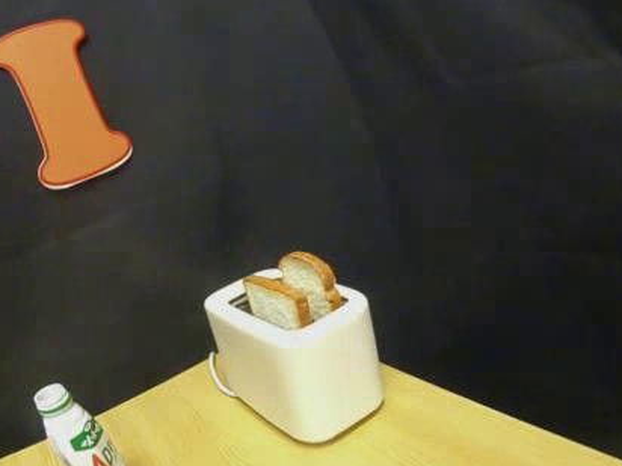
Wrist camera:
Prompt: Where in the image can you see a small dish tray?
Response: not found

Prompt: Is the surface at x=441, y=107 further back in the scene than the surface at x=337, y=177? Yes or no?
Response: no

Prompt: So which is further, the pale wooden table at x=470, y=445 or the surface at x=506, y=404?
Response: surface at x=506, y=404

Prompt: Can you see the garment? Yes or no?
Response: no

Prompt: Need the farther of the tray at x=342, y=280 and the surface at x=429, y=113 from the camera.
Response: not in this picture

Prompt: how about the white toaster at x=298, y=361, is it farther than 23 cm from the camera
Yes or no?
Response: yes

